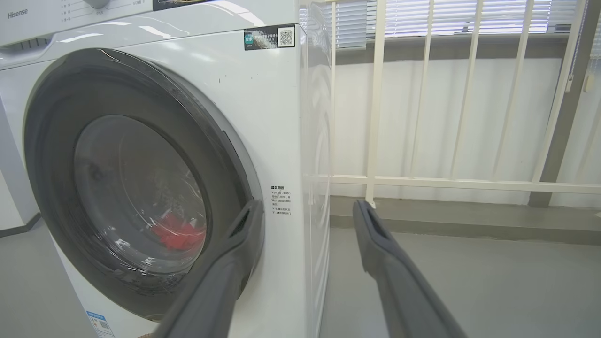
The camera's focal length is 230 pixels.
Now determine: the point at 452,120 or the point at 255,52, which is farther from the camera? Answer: point at 452,120
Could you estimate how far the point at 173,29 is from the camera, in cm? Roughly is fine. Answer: 30
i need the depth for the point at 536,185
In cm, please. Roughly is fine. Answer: 110
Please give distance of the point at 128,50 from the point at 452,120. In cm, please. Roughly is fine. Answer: 131
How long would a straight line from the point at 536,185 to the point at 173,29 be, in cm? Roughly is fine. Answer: 158
